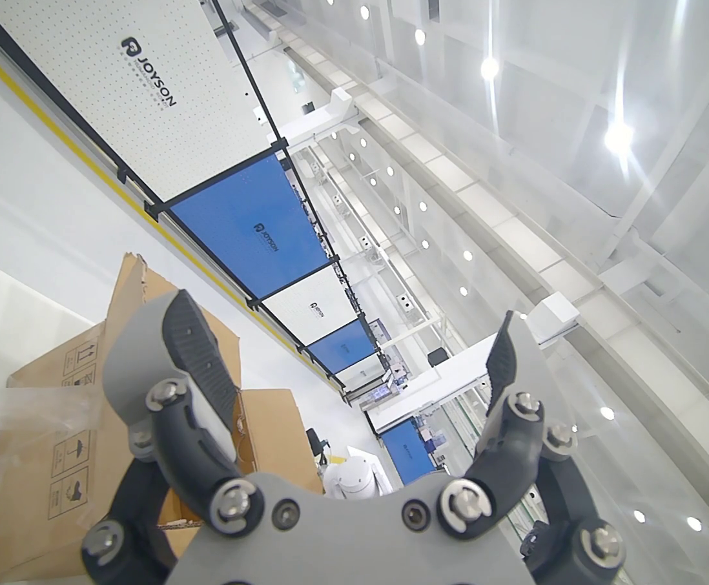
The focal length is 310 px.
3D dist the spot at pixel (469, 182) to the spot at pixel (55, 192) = 6.01 m
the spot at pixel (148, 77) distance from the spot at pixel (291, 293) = 2.46 m
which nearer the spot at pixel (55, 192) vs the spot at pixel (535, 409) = the spot at pixel (535, 409)
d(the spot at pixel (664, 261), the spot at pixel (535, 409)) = 5.80 m
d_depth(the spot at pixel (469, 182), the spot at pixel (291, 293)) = 2.11 m
